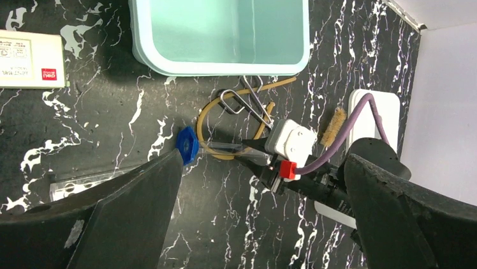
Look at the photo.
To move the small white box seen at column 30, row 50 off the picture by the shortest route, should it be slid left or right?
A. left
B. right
A
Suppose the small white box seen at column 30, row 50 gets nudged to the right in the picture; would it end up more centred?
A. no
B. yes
B
